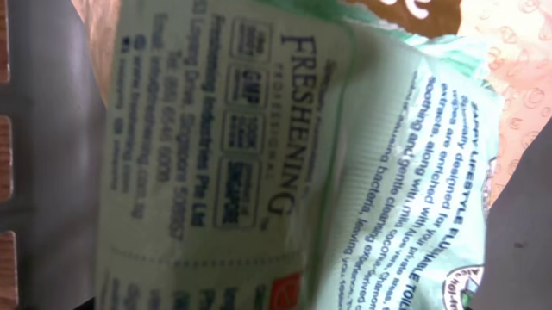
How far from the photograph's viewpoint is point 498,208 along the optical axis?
99 millimetres

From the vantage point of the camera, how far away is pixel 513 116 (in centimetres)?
9.8

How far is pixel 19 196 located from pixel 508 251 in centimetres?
16.9

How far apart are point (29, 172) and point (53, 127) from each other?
0.059ft

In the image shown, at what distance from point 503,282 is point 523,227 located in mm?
22

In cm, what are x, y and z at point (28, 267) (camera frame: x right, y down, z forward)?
(-8.5, 3.9, 9.6)

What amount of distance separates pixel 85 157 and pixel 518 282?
16.8 cm

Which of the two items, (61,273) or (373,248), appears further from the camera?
(61,273)

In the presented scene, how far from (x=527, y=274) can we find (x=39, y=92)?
186 millimetres

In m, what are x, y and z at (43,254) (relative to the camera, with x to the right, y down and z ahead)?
(-0.083, 0.035, 0.099)

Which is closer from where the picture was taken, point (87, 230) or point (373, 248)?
point (373, 248)

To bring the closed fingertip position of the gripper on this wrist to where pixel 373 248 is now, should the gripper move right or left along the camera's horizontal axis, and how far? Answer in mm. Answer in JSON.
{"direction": "right", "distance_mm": 28}

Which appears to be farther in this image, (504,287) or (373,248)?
(504,287)

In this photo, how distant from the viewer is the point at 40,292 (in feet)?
0.326

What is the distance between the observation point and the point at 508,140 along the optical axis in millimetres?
98

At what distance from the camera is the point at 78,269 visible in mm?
107

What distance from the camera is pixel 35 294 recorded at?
0.098 meters

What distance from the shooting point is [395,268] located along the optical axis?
0.258 ft

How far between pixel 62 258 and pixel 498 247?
16.0 centimetres

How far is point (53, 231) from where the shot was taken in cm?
10.1

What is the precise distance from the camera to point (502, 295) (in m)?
0.102

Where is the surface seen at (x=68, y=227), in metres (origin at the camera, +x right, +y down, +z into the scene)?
(-0.079, 0.027, 0.105)

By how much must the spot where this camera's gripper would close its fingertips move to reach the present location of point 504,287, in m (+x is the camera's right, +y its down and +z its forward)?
(0.084, 0.015, 0.006)

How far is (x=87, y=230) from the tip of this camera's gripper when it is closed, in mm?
75
